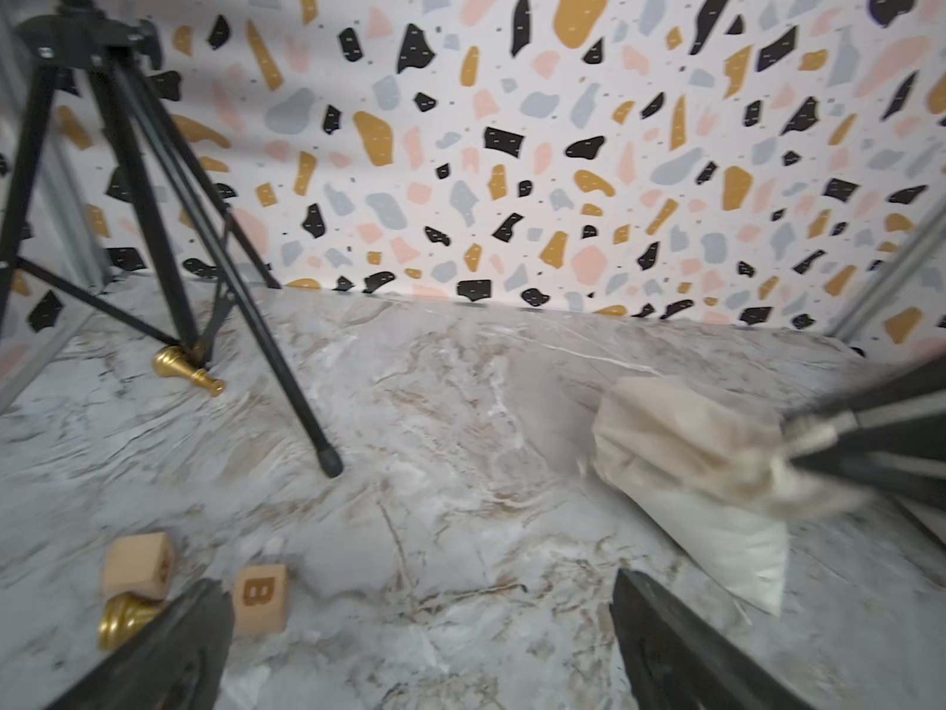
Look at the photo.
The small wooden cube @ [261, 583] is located 20.3 cm from the end effector's fingertips.
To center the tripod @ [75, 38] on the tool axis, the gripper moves 19.8 cm to the left and 14.4 cm up.
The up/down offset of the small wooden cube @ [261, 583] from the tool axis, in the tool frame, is 13.9 cm down.
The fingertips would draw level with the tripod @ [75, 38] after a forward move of 22.1 cm.
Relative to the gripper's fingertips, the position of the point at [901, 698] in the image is lower.
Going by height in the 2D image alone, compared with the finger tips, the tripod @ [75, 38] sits higher.
